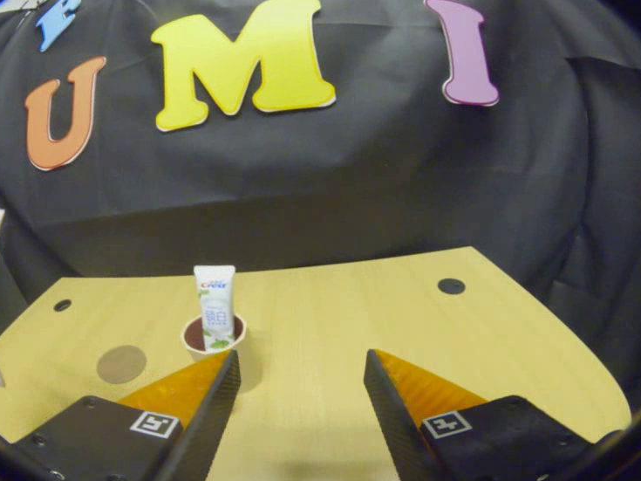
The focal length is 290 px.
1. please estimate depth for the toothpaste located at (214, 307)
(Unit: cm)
28.7 centimetres
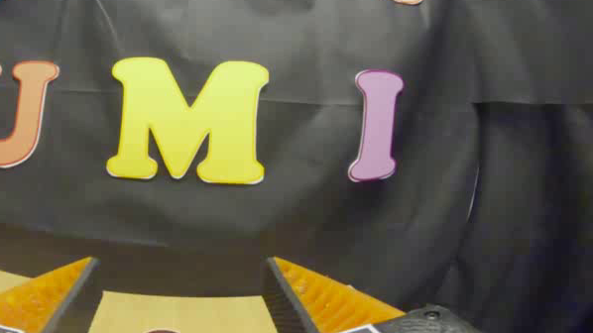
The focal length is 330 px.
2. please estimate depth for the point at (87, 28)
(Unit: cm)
56.2 centimetres
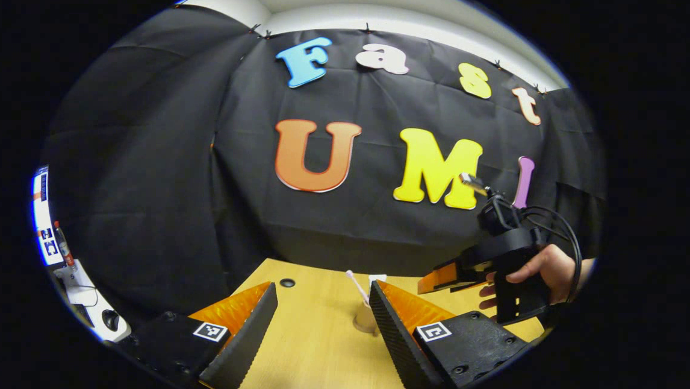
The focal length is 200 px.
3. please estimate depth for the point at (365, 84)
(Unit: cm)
62.2 centimetres
